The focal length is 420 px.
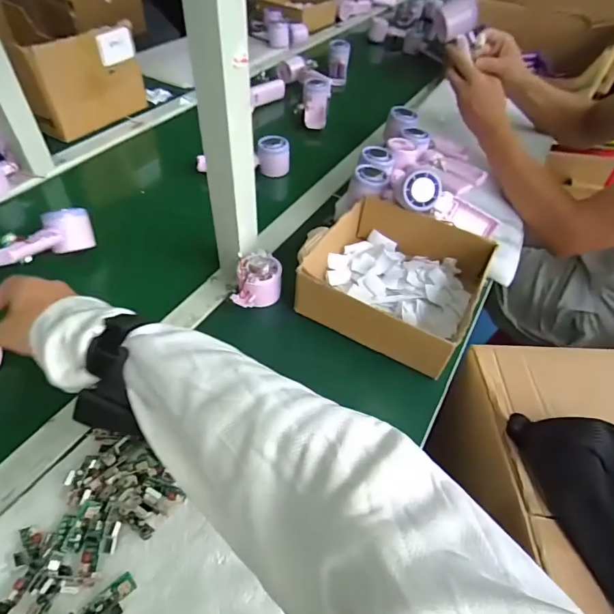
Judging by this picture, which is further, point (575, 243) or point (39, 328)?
point (575, 243)

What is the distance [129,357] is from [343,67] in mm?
1013

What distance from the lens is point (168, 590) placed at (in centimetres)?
32.8

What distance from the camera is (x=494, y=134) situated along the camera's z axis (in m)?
0.707

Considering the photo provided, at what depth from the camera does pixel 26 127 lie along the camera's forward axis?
2.191 ft

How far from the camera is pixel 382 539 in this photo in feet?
0.633

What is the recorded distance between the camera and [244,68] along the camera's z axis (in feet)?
1.328

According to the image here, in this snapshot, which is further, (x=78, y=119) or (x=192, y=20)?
(x=78, y=119)

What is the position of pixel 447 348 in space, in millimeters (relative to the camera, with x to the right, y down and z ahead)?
(152, 45, 451)

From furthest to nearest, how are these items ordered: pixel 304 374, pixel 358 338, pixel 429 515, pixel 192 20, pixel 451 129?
pixel 451 129
pixel 304 374
pixel 358 338
pixel 192 20
pixel 429 515

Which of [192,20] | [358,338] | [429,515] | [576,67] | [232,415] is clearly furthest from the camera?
[576,67]

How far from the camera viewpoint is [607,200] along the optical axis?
56.9cm

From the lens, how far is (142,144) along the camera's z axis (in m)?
0.926

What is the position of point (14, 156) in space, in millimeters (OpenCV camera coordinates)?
(-492, -253, 701)

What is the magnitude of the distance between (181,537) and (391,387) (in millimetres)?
285

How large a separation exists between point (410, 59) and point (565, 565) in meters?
1.287

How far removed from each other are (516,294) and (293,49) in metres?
0.898

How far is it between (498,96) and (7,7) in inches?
41.45

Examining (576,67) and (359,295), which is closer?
(359,295)

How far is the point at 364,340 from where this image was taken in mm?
510

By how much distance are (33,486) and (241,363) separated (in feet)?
0.856

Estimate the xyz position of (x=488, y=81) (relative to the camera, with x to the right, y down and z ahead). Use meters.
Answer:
(0.301, -0.373, 0.690)

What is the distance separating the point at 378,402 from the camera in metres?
0.529
